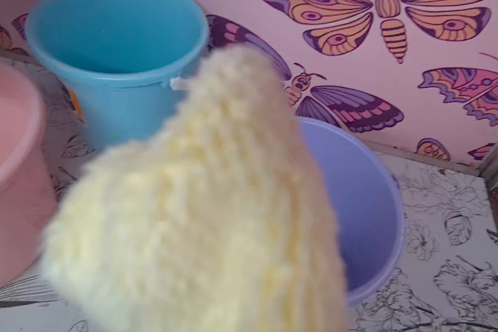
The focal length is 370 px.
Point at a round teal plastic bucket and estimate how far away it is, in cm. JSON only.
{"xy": [115, 33], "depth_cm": 56.4}
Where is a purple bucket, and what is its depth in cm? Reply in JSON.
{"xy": [358, 180], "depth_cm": 44.4}
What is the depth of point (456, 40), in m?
0.56
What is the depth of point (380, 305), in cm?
50.4
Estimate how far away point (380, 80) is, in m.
0.63
